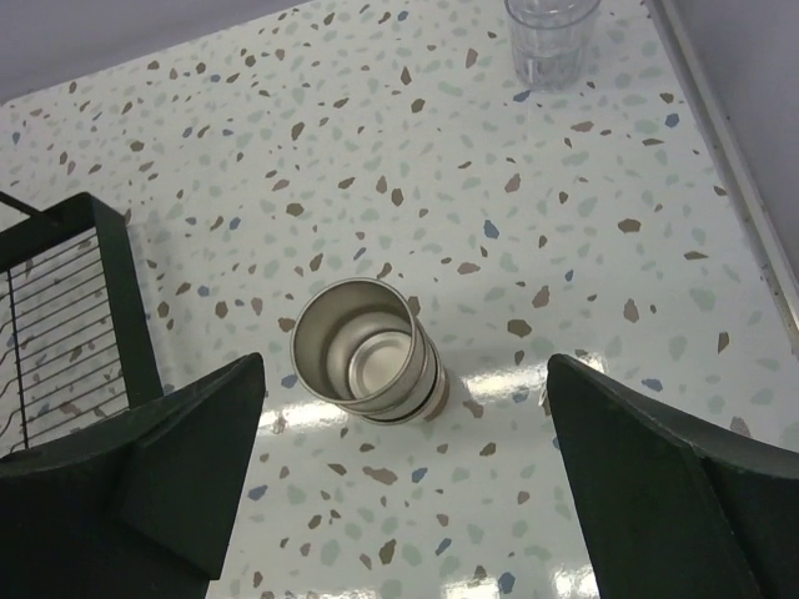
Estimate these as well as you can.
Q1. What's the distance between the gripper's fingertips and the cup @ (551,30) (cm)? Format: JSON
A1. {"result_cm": 39.2}

